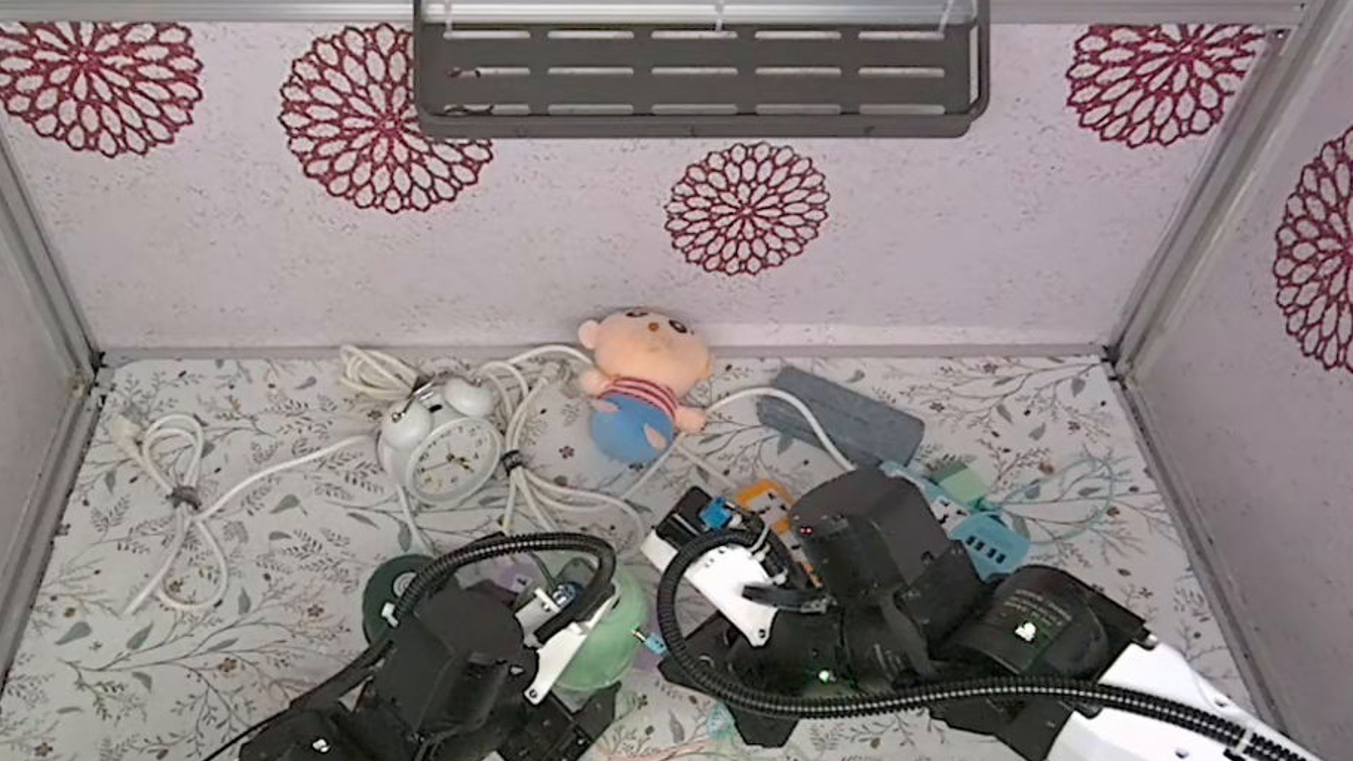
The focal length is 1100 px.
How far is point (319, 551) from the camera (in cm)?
107.4
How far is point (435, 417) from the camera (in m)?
1.029
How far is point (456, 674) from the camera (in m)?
0.590
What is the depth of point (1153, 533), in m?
1.088
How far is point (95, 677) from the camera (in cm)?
98.4
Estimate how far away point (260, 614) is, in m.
1.032
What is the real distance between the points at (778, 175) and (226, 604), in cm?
68.8
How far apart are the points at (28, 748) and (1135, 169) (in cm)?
117.8
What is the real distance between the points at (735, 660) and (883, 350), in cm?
74.1
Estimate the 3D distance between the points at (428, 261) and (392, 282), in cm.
5.0
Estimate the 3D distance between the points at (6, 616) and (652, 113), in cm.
78.1
